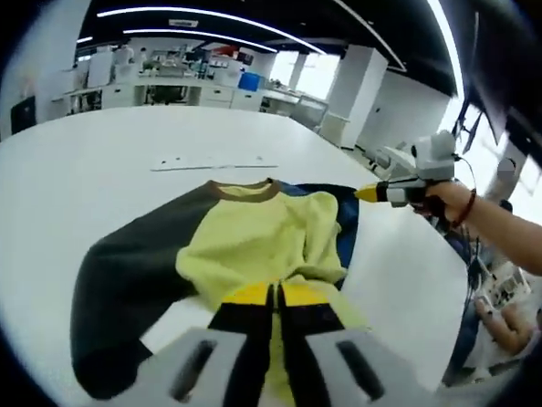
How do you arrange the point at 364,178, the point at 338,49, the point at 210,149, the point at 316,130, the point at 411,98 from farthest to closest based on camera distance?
the point at 338,49 → the point at 411,98 → the point at 316,130 → the point at 364,178 → the point at 210,149

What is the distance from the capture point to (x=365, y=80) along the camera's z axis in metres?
3.191

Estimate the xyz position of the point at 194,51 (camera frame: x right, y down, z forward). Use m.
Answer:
(-2.381, -4.711, 4.237)

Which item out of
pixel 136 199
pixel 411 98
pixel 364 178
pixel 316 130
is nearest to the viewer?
pixel 136 199

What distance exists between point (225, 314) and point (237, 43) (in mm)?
7939

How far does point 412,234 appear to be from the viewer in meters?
0.398

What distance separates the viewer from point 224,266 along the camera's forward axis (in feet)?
0.632

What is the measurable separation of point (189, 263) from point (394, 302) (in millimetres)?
289

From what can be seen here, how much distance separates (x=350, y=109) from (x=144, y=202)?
14.362ft

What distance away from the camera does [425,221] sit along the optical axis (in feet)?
1.652

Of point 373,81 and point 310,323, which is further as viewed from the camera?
point 373,81

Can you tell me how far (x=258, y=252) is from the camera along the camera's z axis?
0.216 metres

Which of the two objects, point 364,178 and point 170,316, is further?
point 364,178

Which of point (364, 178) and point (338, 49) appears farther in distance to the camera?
point (338, 49)

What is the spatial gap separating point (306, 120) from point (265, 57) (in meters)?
5.682

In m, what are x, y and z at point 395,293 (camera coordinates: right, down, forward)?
(0.198, 0.143, 0.235)

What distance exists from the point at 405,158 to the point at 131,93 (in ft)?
10.082

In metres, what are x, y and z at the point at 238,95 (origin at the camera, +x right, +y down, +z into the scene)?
(-0.395, -1.307, 2.049)

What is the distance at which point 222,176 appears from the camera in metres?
0.365

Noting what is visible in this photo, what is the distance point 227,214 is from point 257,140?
385mm

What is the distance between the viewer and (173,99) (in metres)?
2.444

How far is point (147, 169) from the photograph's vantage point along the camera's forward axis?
0.315m

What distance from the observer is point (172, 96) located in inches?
94.76
